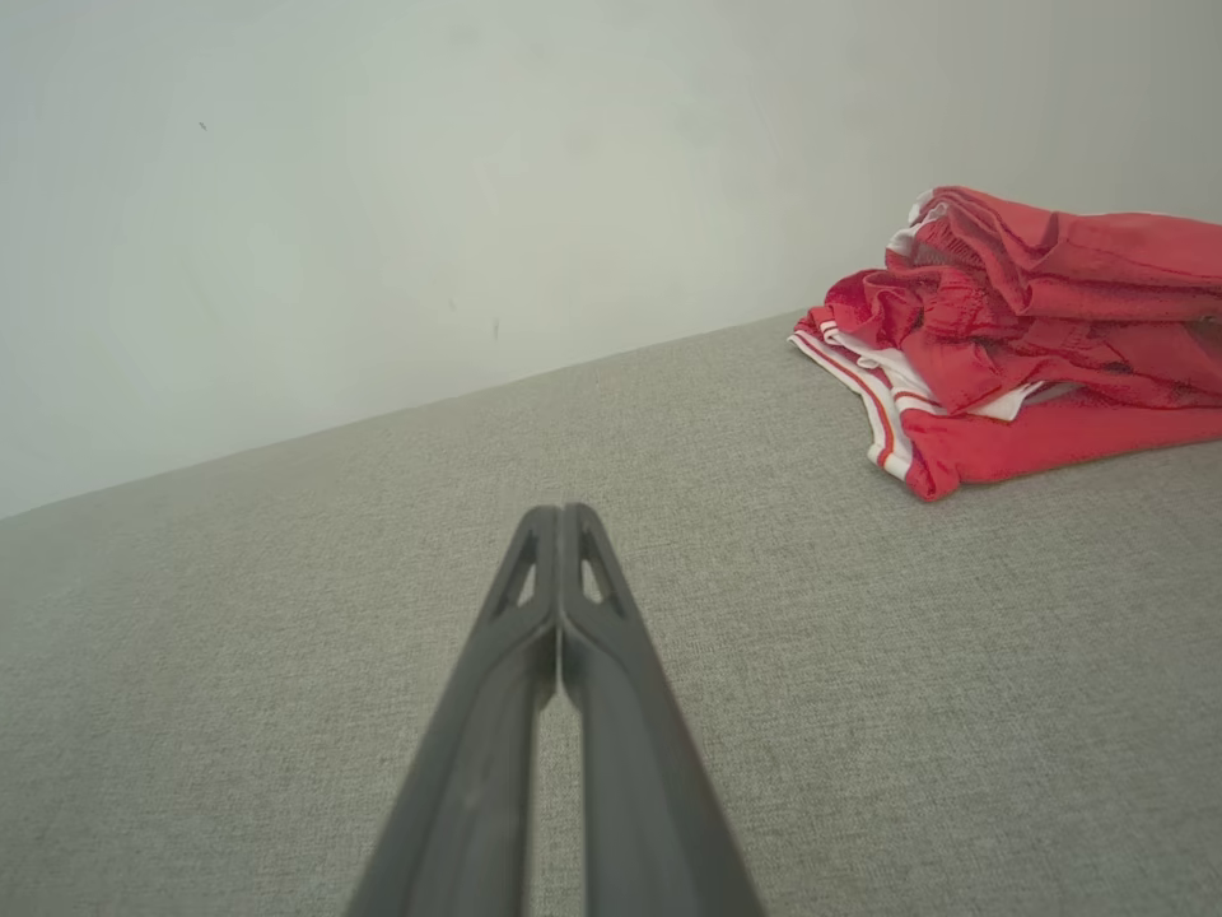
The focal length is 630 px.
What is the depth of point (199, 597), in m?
0.32
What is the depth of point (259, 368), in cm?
66.1
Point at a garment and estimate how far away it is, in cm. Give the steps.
Pixel: (1077, 338)
Endpoints: (1072, 214), (1116, 455)
Span in pixels = √((1116 − 1072)² + (455 − 214)²) = 245 px
Actual span ≈ 9.3 cm
Depth = focal length × actual span / span in pixels = 630 × 9.3 / 245 = 23.9 cm
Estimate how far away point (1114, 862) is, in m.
0.14
